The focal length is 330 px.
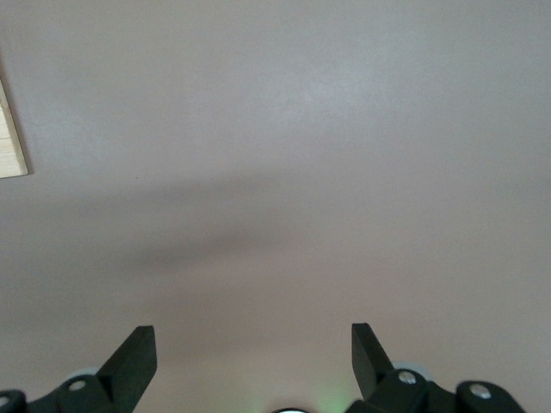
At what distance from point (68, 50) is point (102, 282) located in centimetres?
40.5

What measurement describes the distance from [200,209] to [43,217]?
0.283 meters

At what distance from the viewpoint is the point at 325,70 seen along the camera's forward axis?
1.763 ft

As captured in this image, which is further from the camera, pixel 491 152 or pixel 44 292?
pixel 44 292

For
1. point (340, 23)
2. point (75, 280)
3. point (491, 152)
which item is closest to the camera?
point (340, 23)

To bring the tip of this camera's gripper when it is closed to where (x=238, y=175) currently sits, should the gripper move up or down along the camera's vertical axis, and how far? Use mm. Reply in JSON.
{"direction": "up", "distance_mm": 116}

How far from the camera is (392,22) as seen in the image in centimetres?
52.1

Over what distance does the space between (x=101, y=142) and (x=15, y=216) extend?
21.5cm

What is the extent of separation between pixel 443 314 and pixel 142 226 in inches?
23.29

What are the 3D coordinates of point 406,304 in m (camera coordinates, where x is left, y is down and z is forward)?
(-0.247, 0.184, 0.634)

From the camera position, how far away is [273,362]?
66.3cm

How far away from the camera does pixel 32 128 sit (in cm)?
55.6

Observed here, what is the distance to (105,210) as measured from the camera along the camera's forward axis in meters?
0.590

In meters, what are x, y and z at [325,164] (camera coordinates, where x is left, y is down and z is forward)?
(-0.081, -0.074, 0.573)

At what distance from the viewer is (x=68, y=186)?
580mm

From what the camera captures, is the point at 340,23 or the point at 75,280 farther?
the point at 75,280

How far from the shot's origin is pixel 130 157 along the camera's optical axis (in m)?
0.569

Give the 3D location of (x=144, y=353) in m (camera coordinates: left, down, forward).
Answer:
(0.055, 0.060, 0.137)

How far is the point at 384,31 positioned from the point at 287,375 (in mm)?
654

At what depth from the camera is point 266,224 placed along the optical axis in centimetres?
59.7

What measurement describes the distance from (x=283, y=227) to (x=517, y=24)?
1.632 ft

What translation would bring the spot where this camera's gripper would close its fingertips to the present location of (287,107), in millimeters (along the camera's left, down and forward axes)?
(-28, -227, 387)

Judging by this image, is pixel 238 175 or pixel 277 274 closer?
pixel 238 175

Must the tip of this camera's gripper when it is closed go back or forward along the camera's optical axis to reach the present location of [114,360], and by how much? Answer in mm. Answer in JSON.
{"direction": "back", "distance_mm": 46}

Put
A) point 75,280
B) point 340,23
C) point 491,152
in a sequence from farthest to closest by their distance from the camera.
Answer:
point 75,280, point 491,152, point 340,23

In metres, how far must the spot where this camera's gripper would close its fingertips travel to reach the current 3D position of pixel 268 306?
0.488

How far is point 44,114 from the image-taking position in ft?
1.809
